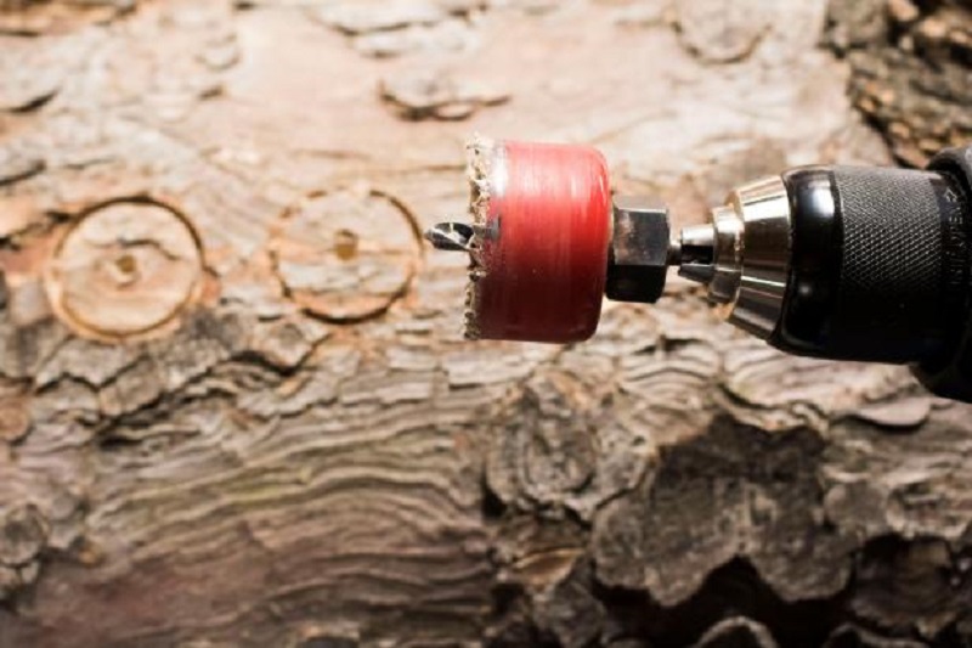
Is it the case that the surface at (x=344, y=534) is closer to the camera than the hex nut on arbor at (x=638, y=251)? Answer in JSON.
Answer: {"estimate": false}
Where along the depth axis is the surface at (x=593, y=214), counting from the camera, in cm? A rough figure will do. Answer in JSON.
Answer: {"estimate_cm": 41}
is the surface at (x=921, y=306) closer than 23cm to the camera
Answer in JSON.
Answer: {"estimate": false}
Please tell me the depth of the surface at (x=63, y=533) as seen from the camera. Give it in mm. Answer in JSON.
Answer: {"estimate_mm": 468}
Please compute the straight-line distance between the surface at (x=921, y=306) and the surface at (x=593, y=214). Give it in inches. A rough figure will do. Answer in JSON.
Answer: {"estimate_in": 3}
